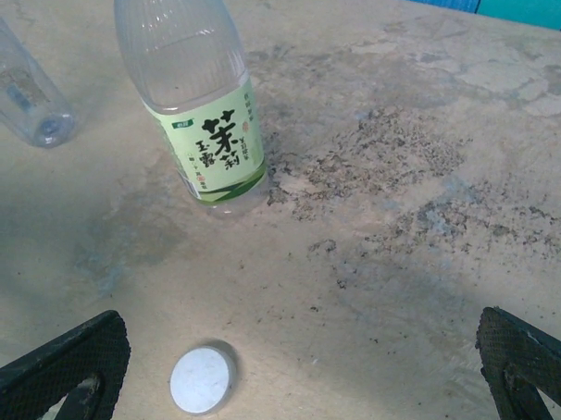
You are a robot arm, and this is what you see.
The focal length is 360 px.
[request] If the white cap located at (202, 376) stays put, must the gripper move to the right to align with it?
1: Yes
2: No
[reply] 2: No
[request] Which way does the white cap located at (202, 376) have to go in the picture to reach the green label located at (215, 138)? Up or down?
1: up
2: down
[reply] 1: up
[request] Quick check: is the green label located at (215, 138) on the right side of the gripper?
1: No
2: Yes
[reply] 1: No
